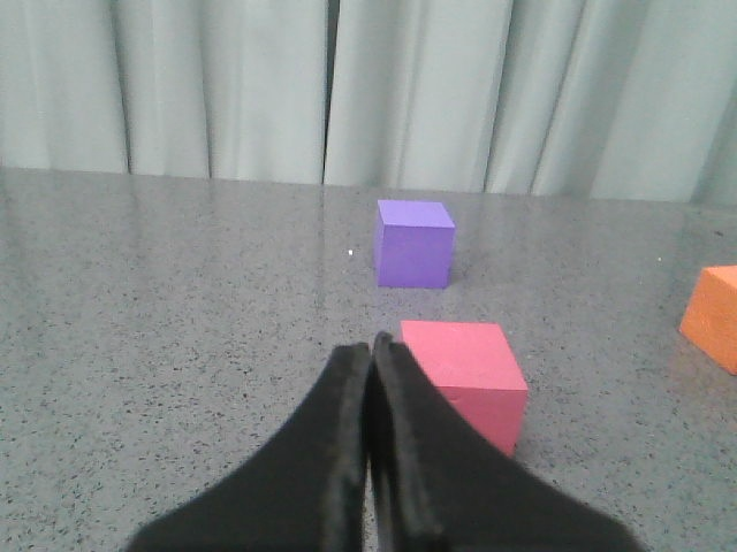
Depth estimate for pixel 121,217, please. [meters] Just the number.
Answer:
0.591
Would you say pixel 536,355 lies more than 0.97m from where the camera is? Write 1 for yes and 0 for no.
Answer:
0
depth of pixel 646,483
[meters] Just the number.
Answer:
0.311
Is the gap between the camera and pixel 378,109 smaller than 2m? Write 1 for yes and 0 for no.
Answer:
1
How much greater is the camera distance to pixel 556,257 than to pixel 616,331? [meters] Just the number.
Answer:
0.121
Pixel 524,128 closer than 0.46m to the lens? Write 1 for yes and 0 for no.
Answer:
0
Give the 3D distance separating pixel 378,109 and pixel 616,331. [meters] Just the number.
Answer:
0.401
